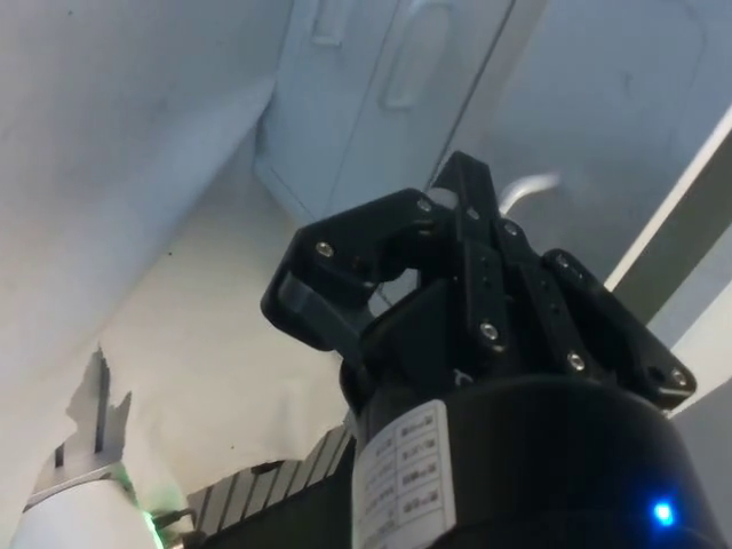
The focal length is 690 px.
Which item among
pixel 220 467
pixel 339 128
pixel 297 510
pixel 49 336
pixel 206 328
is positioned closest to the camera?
pixel 339 128

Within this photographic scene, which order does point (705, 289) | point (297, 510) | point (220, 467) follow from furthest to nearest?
point (297, 510), point (220, 467), point (705, 289)

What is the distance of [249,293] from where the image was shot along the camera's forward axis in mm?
693

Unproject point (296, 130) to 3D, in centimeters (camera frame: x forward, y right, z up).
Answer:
(52.0, -5.3, 11.6)

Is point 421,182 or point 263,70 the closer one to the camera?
point 421,182

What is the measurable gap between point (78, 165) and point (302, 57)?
171 mm

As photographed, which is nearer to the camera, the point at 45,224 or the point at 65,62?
the point at 65,62

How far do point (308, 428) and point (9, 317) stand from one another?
507 mm

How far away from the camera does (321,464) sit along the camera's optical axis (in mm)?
1141

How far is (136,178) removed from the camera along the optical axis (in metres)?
0.508

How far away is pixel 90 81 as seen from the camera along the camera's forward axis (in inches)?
17.40

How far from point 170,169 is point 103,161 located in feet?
0.159

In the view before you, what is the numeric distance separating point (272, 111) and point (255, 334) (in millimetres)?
289

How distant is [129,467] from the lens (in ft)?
2.319

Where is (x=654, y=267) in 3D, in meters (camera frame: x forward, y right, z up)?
(0.317, 0.130, 0.009)

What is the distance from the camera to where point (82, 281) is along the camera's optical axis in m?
0.544

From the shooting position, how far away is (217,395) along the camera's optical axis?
79.1cm

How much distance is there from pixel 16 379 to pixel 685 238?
51.2 cm

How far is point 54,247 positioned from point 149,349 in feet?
0.565

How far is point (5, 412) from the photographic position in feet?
1.947

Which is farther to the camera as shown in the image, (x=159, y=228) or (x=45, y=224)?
(x=159, y=228)

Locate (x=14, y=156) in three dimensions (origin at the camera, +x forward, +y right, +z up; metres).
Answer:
(0.446, -0.225, 0.083)

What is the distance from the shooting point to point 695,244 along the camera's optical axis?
0.300 m
